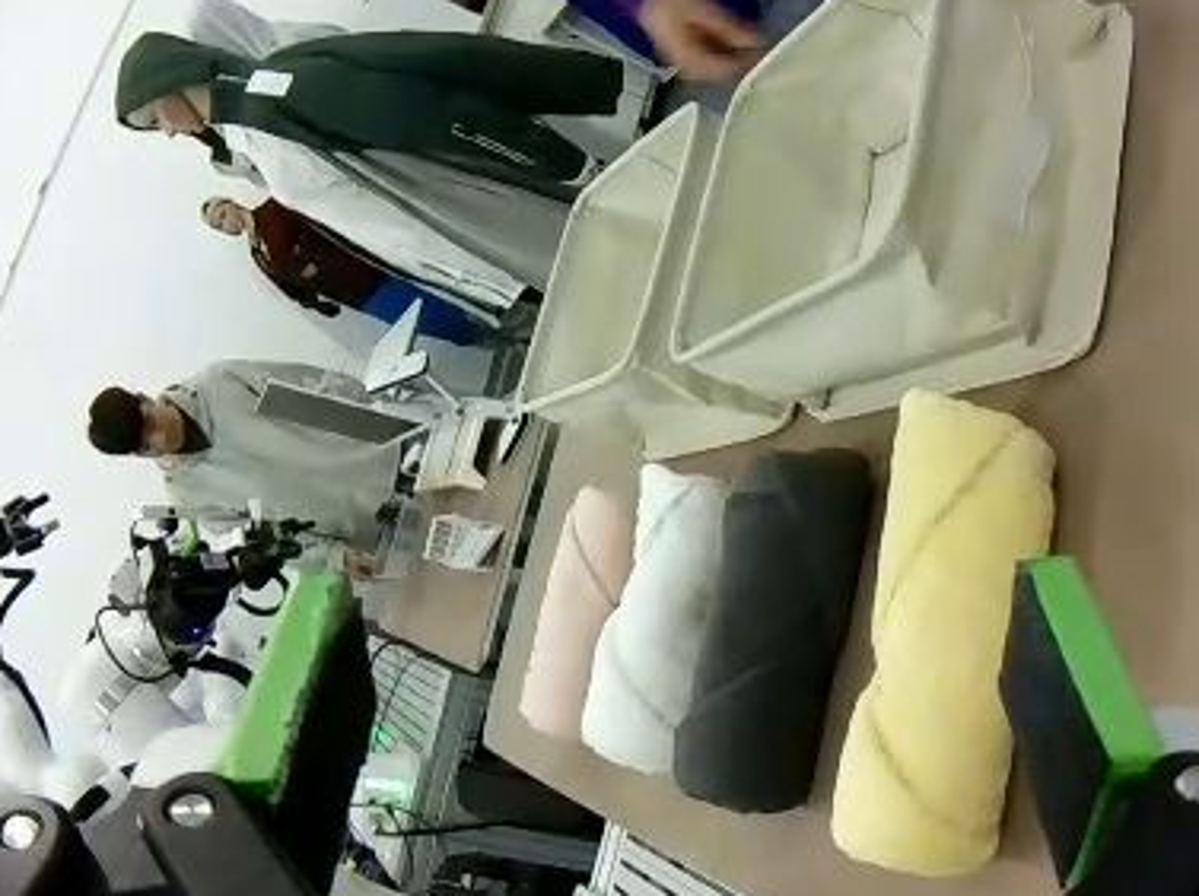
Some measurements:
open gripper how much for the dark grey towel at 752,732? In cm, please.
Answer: 8.0 cm
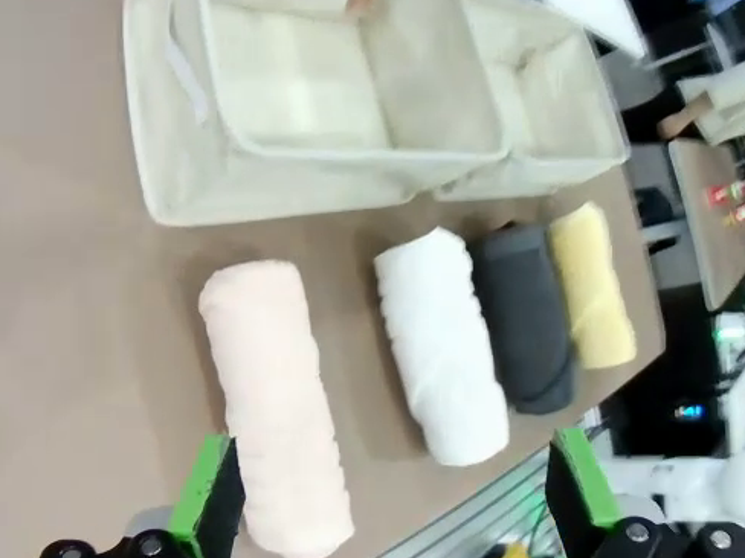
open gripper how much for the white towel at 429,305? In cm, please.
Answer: 8.4 cm
